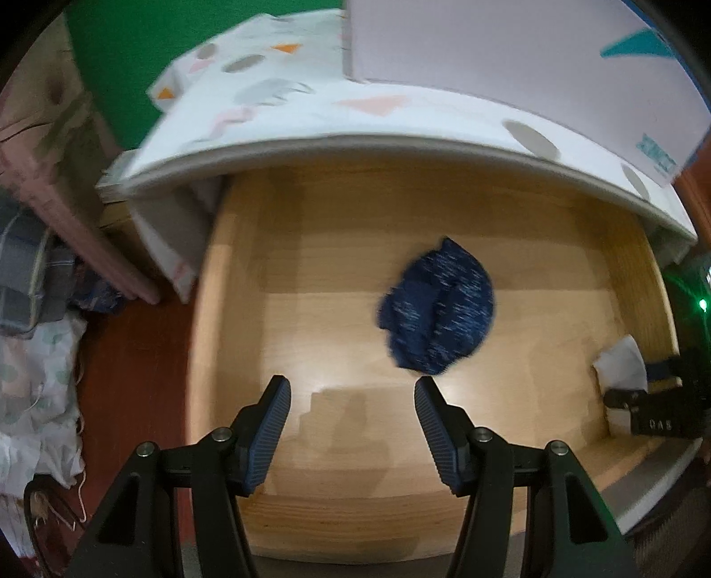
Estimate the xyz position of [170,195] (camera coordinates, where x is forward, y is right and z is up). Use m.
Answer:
(0.119, -0.101, 0.053)

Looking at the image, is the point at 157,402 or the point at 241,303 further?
the point at 157,402

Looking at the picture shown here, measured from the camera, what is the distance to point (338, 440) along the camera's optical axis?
17.5cm

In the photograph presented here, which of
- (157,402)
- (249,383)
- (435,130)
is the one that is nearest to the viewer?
(435,130)

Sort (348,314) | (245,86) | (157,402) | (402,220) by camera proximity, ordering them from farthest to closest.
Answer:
(157,402), (402,220), (348,314), (245,86)

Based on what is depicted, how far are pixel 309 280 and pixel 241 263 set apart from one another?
67 mm

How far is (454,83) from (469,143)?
0.054m

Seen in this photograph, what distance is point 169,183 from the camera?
101 mm

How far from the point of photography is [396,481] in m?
0.162

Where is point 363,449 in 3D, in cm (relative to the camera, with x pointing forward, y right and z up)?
(17.3, 0.6, -11.4)

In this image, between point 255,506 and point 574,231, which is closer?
point 255,506

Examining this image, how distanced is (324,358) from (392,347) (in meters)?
0.052

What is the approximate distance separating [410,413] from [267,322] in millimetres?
130

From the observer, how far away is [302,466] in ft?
0.544

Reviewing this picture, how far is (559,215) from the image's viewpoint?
261 mm

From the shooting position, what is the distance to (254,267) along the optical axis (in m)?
0.194

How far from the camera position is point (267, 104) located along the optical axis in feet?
0.349

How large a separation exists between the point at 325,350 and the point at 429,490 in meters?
0.136

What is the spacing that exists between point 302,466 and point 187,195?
0.648 feet

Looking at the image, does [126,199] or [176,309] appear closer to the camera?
[126,199]

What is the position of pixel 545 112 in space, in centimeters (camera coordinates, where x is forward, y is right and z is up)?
(11.1, 11.6, 11.0)

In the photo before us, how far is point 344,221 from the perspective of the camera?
25.0cm

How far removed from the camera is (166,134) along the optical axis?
0.103m
